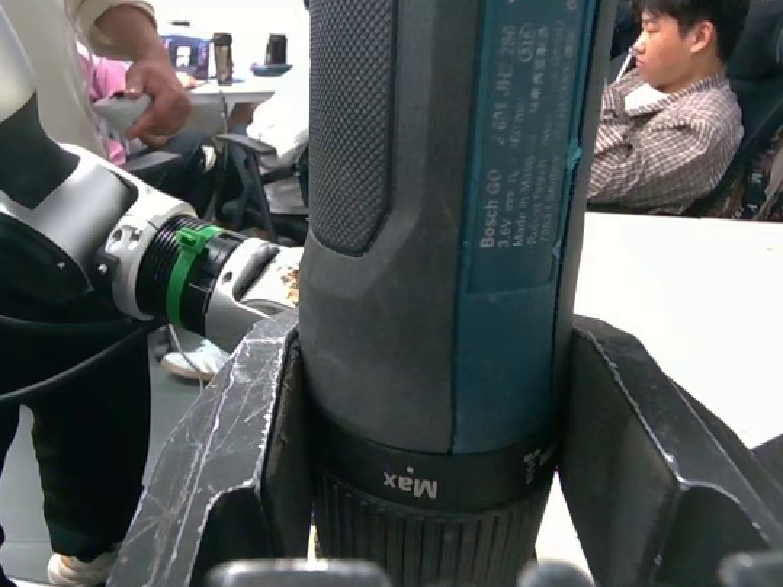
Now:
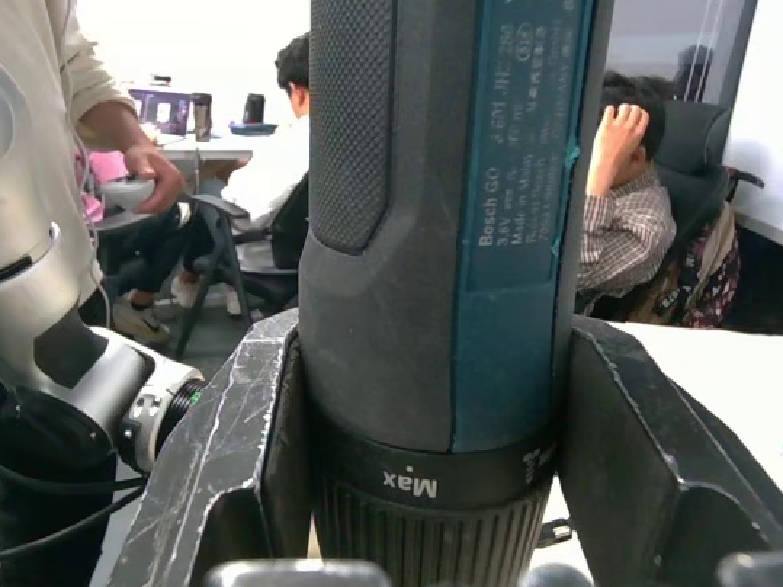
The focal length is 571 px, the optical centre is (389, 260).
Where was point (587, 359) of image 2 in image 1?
on the gripper
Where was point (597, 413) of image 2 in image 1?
on the gripper
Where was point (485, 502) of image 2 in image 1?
on the gripper
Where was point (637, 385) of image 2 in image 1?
on the gripper
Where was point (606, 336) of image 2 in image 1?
on the gripper
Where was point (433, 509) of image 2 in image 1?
moved
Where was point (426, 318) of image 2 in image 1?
moved
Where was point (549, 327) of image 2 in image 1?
on the gripper
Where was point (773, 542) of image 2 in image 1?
on the gripper
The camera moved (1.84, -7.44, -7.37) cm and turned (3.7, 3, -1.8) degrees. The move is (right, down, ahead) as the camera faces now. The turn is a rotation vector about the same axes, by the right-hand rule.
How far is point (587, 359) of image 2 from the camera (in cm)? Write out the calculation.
In image 1: it moves with the camera, so can't triangulate
Depth by eye ≈ 7.5 cm
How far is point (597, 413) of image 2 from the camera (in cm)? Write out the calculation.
In image 1: it moves with the camera, so can't triangulate
Depth by eye ≈ 7.2 cm
